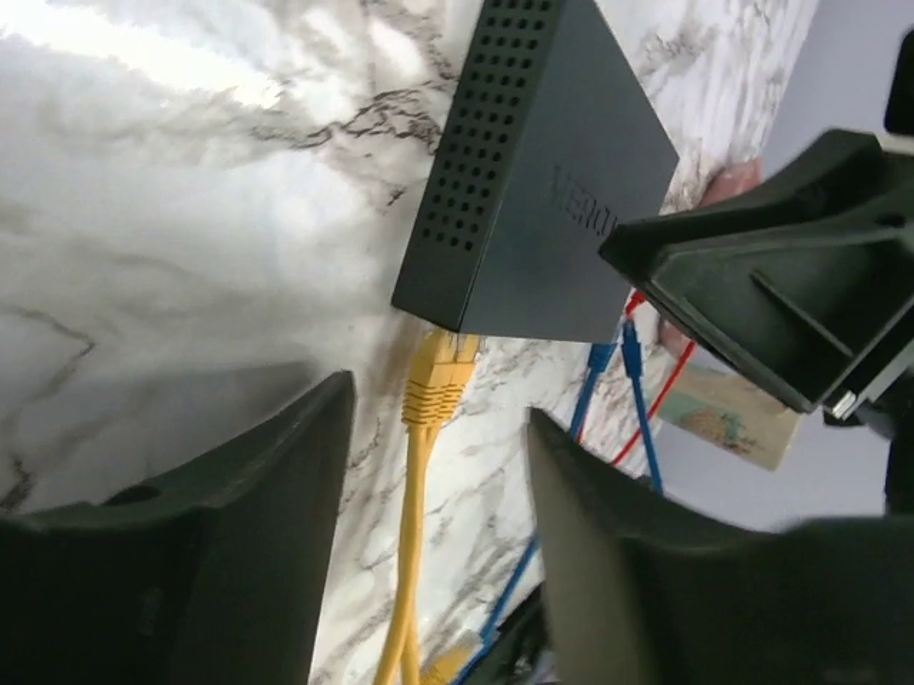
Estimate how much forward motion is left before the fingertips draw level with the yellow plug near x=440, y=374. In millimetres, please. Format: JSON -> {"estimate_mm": 23}
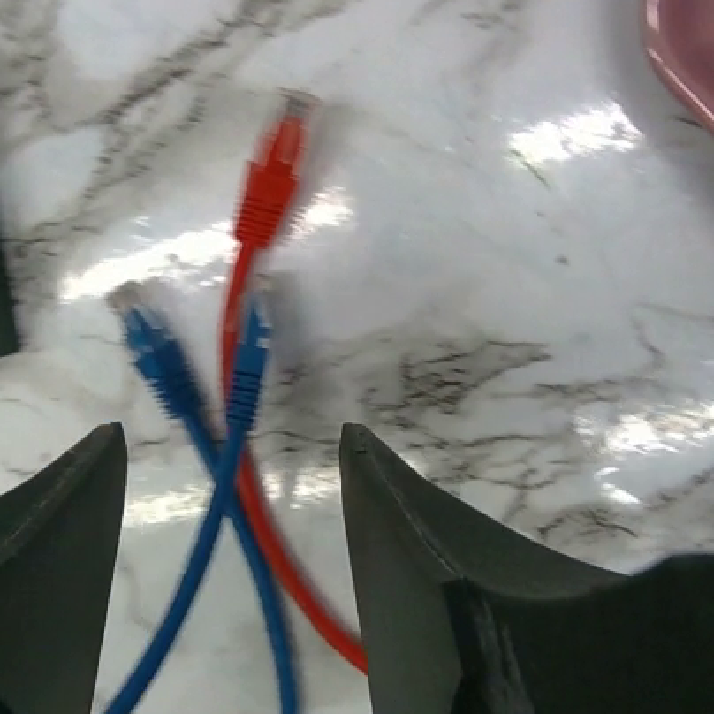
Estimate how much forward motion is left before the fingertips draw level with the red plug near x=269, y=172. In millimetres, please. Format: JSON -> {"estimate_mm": 75}
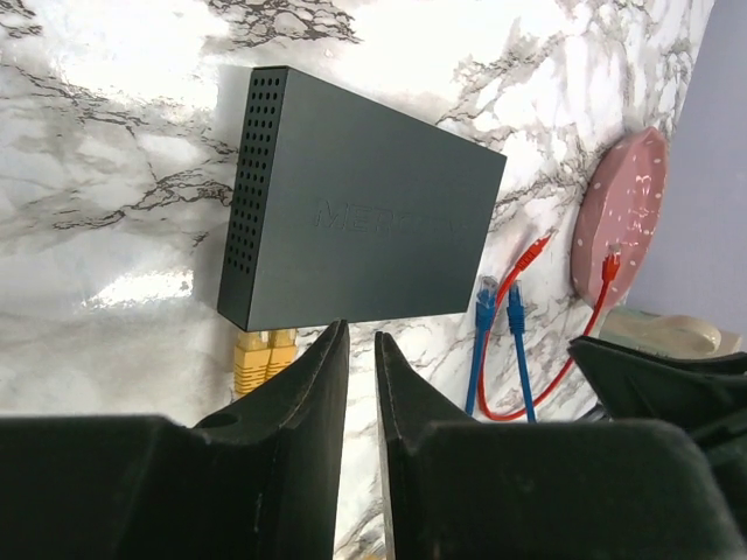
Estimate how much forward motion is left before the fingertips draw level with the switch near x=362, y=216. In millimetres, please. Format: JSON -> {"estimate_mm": 72}
